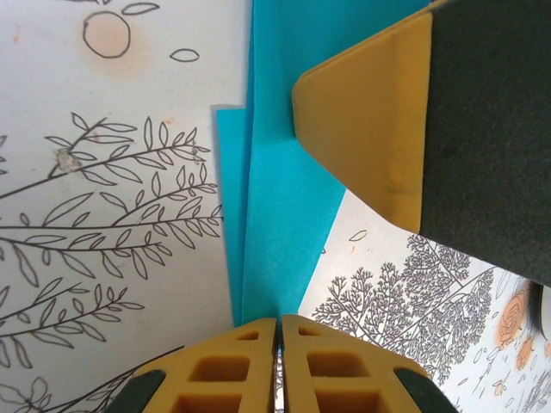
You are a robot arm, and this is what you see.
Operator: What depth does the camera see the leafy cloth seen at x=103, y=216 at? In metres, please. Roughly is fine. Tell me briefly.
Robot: Maybe 0.07 m.
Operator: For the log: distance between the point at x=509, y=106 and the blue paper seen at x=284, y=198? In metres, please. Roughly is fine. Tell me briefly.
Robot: Looks like 0.05 m.
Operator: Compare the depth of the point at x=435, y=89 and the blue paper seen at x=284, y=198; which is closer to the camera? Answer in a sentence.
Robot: The point at x=435, y=89 is closer to the camera.
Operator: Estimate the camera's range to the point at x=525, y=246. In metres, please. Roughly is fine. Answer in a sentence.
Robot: The depth is 0.05 m.
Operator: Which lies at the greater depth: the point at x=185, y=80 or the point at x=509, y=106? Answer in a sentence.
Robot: The farther one is the point at x=185, y=80.
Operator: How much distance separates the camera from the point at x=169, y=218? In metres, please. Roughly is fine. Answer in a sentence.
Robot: That's 0.07 m.
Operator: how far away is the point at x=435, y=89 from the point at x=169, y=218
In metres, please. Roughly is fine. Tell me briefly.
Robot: Roughly 0.06 m.
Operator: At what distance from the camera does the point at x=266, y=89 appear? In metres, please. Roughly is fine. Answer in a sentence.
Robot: It's roughly 0.08 m from the lens.
